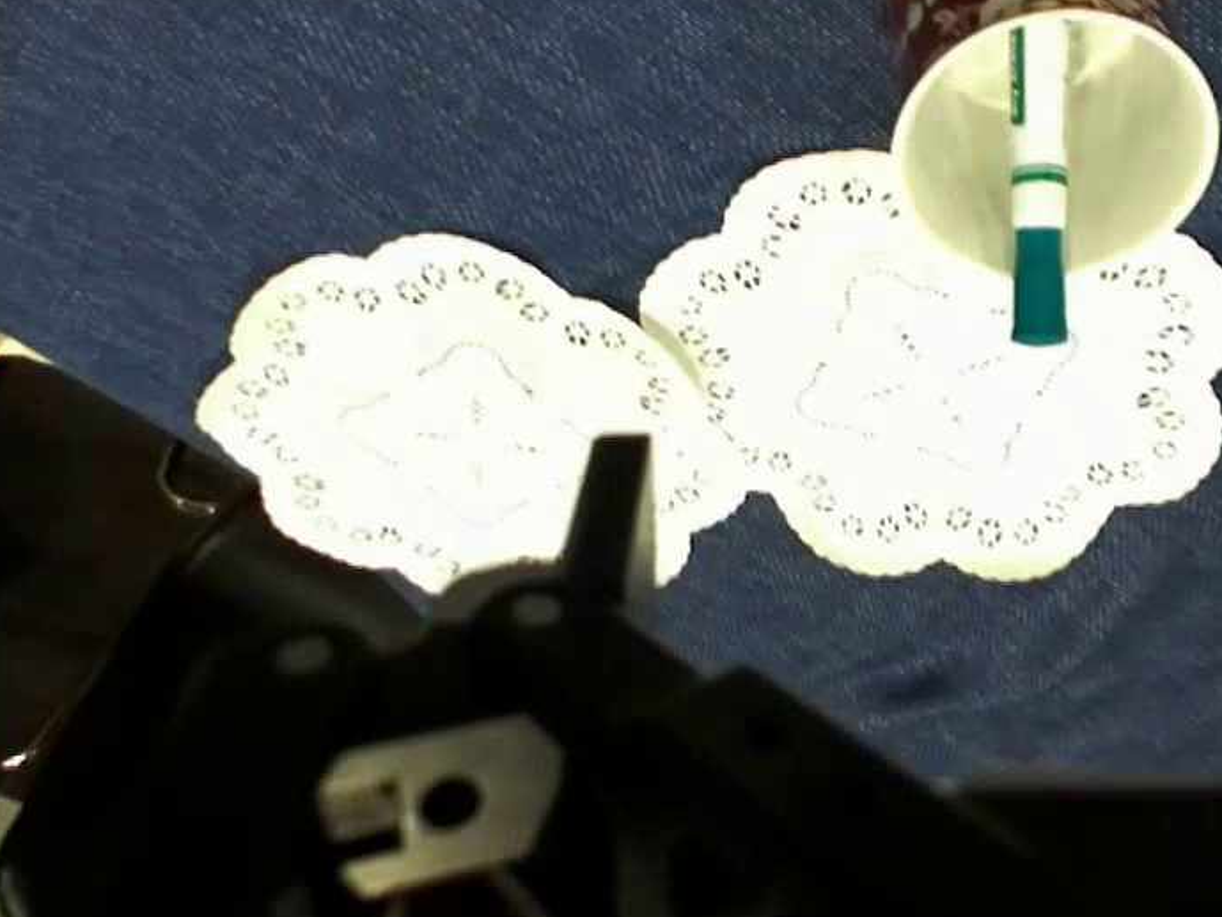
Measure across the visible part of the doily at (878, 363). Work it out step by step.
True span ≈ 25.9 cm
Edge pixels: (643, 298), (1215, 458)
Span in the image = √((1215 - 643)² + (458 - 298)²) = 594 px
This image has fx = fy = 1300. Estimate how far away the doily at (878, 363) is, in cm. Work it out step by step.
Depth = focal length × true span / span in the image = 1300 × 25.9 / 594 = 56.7 cm
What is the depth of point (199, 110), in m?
0.485
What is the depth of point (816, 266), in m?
0.513
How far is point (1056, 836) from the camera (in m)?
0.090
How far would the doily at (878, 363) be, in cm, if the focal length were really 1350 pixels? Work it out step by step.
Depth = focal length × true span / span in the image = 1350 × 25.9 / 594 = 58.9 cm
